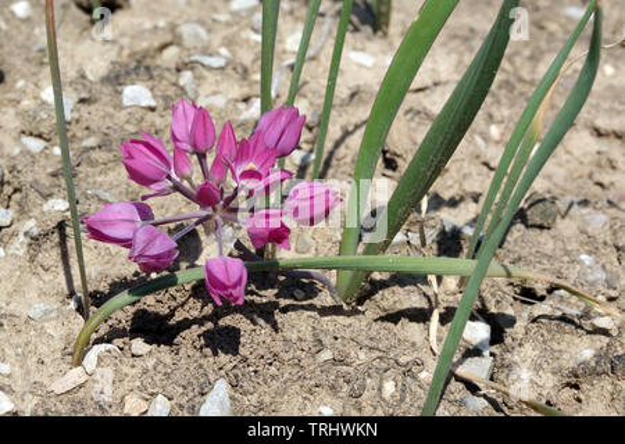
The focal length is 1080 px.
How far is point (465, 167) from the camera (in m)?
0.321
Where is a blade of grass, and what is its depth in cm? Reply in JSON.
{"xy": [320, 264], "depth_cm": 23.9}
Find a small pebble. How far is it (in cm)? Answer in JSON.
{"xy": [70, 380], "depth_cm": 24.7}
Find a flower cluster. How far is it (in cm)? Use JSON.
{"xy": [214, 192], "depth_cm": 22.8}
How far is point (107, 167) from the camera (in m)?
0.298
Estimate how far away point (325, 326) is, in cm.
26.6
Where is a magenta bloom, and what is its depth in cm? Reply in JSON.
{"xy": [117, 222], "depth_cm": 22.8}
